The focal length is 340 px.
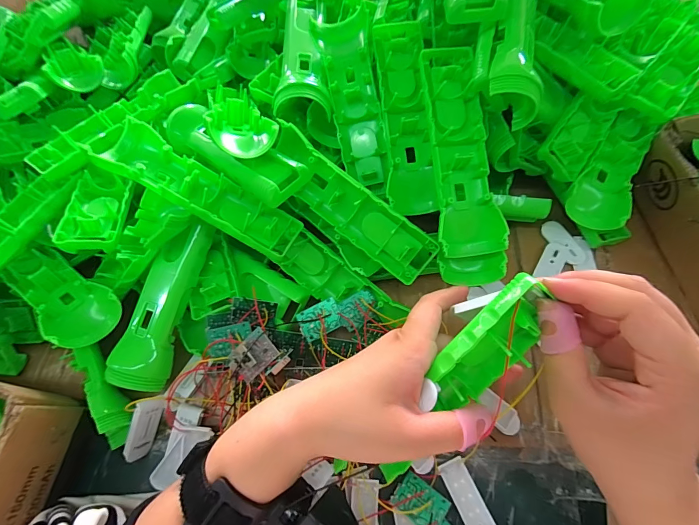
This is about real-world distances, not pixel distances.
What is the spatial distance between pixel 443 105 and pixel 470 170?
0.056 metres

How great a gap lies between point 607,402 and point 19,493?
36.0 cm

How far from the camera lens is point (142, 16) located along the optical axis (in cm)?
45.2

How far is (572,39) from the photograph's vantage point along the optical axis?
0.305 meters

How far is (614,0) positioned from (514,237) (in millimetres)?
207

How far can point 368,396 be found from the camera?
6.96 inches

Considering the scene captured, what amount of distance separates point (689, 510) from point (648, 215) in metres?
0.264

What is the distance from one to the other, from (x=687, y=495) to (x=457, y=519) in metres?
0.146

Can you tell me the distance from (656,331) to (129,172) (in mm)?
326

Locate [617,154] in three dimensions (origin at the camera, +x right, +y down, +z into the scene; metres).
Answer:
(0.240, -0.096, 0.303)

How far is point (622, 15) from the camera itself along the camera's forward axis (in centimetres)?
27.9

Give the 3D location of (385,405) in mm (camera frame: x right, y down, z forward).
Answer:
(18, 74, 174)

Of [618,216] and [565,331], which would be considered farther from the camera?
[618,216]

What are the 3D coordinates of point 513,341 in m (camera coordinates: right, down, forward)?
(0.098, 0.048, 0.201)

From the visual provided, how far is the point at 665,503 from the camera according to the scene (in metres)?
0.157

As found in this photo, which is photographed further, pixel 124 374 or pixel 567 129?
pixel 567 129

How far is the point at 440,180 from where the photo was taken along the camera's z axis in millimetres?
260

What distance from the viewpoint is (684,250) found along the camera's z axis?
0.934 feet

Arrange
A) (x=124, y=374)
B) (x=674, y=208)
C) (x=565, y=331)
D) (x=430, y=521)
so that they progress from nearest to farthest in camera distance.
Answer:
(x=565, y=331) < (x=430, y=521) < (x=124, y=374) < (x=674, y=208)

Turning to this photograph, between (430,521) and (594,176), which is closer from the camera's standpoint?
(430,521)

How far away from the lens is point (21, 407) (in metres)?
0.221

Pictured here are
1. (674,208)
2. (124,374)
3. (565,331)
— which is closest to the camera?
(565,331)

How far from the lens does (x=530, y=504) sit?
249 millimetres
